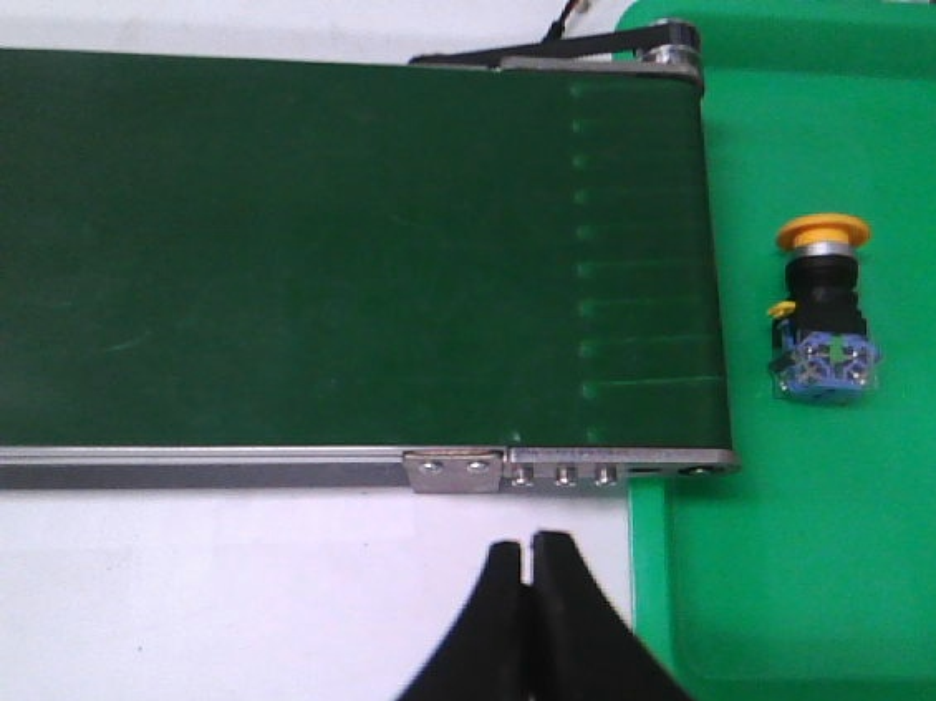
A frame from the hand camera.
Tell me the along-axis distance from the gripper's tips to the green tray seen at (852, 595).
Approximately 176 millimeters.
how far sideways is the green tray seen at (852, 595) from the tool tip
I'd say 125 millimeters right.
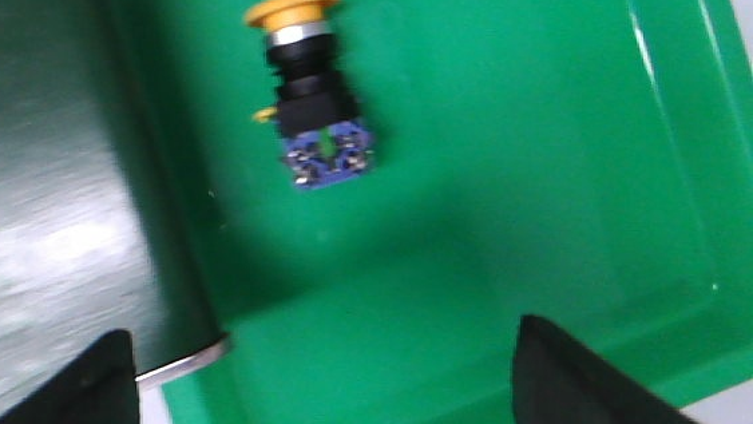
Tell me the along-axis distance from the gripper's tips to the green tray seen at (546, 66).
Approximately 193 millimeters.
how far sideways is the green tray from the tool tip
I'd say 94 millimeters right.
